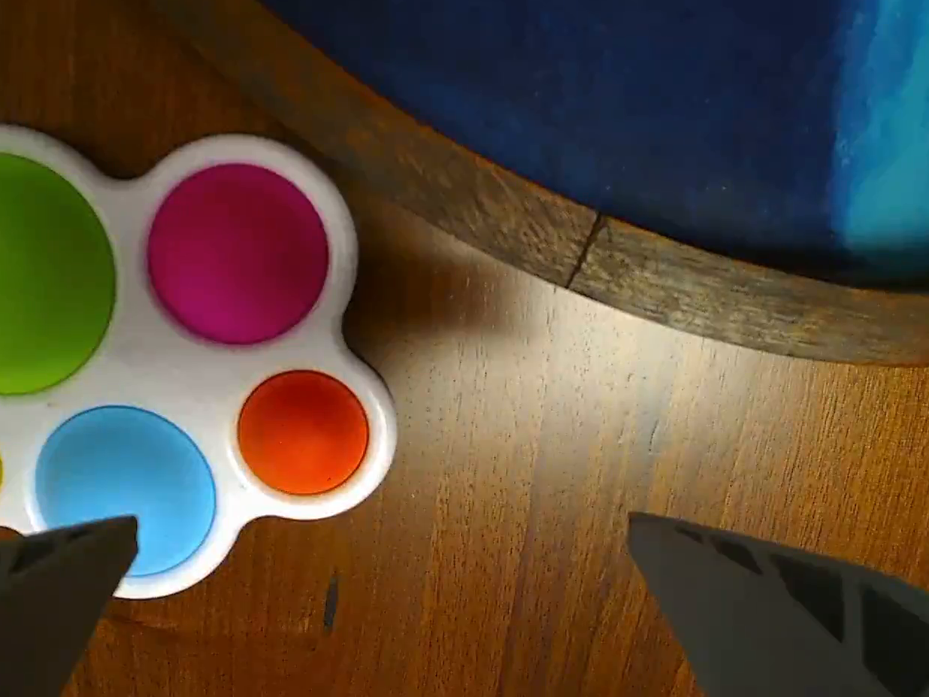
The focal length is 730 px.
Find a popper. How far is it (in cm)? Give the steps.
Location: (122, 350)
Opposite edges: (105, 174), (166, 596)
Span in the image = √((166 − 105)² + (596 − 174)²) = 426 px
Real span ≈ 11.1 cm
Distance from the camera = focal length × real span / span in the image = 730 × 11.1 / 426 = 19.0 cm
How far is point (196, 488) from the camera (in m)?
0.186
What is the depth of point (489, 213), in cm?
13.1
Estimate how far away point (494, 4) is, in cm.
15.8
